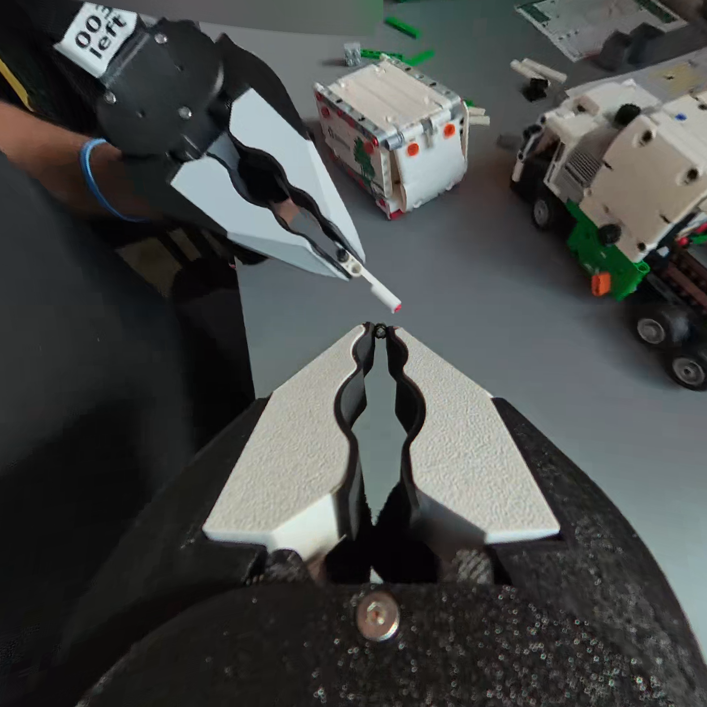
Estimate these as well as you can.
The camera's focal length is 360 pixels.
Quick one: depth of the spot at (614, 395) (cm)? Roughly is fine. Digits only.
22
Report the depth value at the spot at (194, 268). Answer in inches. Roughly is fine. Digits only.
46
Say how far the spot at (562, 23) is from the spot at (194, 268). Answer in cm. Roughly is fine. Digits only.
106
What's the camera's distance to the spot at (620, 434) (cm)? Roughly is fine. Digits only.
21
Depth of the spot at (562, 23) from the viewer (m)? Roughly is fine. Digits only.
0.39
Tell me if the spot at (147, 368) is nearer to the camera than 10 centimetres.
No
